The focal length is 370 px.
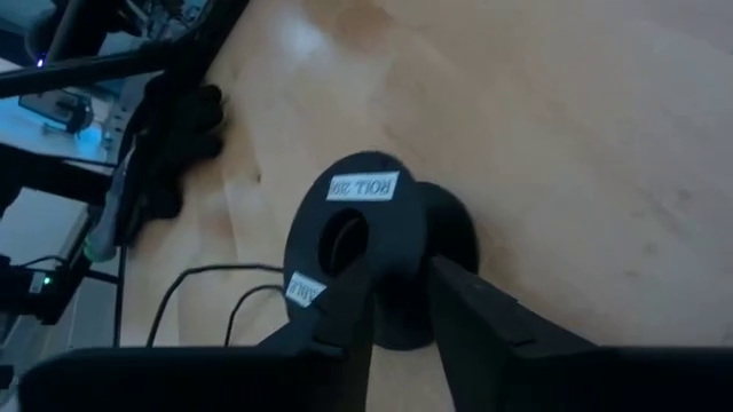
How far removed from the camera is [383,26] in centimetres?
20.6

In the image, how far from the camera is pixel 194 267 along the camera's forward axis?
282 millimetres

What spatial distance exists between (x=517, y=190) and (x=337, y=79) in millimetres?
138

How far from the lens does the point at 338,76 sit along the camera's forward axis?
221 mm

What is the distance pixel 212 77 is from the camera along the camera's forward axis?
39.3 cm

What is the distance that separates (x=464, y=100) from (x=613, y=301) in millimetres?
91

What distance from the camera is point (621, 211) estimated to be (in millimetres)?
102

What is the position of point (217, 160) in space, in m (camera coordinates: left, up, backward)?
(0.129, 0.039, -0.313)

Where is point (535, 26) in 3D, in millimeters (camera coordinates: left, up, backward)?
(-62, 67, -138)

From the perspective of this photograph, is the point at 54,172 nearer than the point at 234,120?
No

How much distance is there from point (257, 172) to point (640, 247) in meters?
0.222

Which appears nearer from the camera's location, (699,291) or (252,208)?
(699,291)

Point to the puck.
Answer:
(365,243)

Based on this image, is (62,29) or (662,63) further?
(62,29)

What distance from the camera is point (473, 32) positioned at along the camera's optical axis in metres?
0.158

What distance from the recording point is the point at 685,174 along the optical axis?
0.094 metres

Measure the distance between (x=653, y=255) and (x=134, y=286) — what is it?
41.5cm

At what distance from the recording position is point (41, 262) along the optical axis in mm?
558
